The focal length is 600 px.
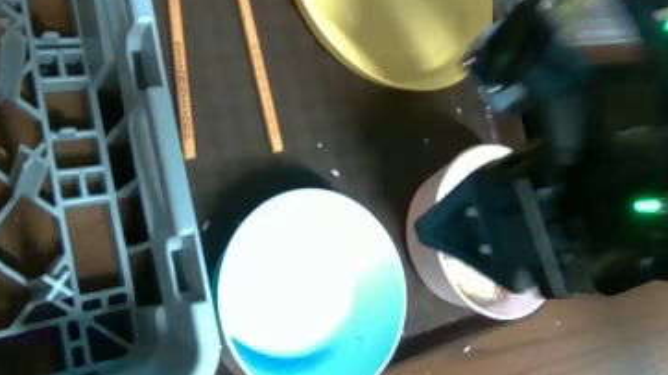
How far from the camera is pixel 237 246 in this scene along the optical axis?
0.334 m

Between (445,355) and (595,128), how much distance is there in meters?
0.222

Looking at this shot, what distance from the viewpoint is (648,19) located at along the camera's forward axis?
20.5cm

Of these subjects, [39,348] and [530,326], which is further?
[530,326]

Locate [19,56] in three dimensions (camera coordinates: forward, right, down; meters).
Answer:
(0.264, -0.143, -0.060)

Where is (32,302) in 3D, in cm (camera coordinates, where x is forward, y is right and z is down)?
(28.8, -15.2, 5.7)

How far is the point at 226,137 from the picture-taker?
1.220 ft

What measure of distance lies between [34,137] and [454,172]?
26.6 cm

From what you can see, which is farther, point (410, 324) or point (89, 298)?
point (410, 324)

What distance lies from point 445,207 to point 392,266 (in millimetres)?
59

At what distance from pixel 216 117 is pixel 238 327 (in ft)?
0.425

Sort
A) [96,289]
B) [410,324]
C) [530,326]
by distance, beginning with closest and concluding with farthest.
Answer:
[96,289] < [410,324] < [530,326]

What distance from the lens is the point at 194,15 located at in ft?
1.235

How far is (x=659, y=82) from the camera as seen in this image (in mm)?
218

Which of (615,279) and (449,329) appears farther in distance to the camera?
(449,329)

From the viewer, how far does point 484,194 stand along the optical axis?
296 millimetres

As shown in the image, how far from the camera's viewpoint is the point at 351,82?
1.415 feet

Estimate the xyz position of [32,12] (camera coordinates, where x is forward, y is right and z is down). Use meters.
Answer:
(0.319, -0.166, -0.096)

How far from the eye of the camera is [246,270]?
356 mm

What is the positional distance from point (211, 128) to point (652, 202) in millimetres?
239

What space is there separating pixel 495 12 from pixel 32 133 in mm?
380

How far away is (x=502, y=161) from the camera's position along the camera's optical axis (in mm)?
294

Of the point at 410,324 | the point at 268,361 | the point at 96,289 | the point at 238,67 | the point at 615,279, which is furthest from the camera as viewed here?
the point at 410,324
